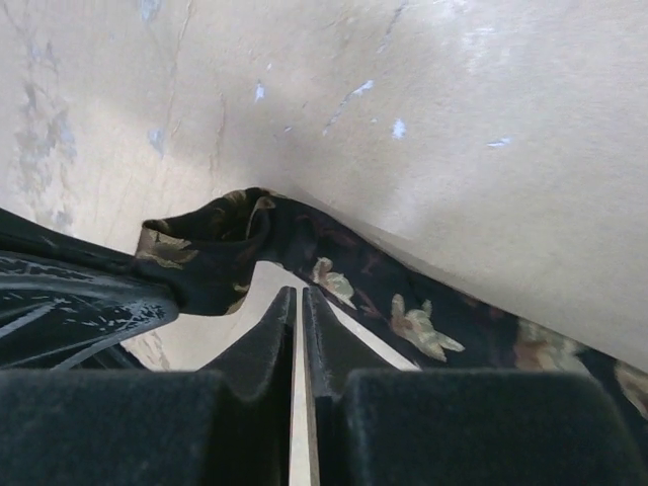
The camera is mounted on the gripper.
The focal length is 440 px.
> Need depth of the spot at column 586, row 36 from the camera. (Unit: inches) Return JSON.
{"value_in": 5.1}
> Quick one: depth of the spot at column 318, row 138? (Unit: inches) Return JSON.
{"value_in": 7.4}
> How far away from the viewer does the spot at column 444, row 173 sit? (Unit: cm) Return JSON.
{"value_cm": 16.3}
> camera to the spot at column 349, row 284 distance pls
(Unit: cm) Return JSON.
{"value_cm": 18.7}
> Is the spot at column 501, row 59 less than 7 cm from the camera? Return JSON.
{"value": false}
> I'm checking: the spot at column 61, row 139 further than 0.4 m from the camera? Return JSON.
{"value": false}
